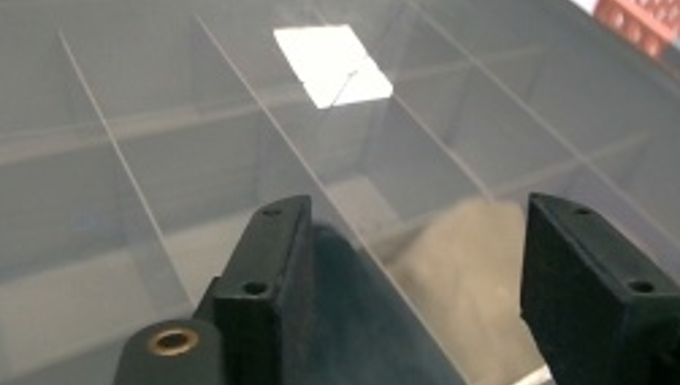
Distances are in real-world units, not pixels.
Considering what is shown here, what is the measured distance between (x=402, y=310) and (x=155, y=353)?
0.119m

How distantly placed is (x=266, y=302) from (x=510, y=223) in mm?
159

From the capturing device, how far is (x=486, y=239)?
0.208m

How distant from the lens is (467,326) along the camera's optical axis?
0.594ft

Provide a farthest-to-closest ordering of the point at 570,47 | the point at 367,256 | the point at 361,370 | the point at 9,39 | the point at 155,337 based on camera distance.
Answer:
the point at 570,47
the point at 9,39
the point at 367,256
the point at 361,370
the point at 155,337

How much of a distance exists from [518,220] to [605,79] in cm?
11.0

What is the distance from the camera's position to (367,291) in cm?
18.6

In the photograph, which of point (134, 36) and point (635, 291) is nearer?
point (635, 291)

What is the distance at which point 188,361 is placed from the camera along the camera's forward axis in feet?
0.216

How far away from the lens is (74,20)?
24.3 centimetres

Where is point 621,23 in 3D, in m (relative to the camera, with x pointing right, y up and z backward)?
(0.167, 0.100, -0.345)

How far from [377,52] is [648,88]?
0.131 m

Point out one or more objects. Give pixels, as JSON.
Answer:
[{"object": "lid", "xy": [120, 58]}]

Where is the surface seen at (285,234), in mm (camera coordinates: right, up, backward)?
(-8, -7, -92)

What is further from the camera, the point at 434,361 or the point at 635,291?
the point at 434,361

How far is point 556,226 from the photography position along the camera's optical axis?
0.294ft

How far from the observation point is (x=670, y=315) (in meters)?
0.070

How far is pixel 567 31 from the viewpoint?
0.304 meters
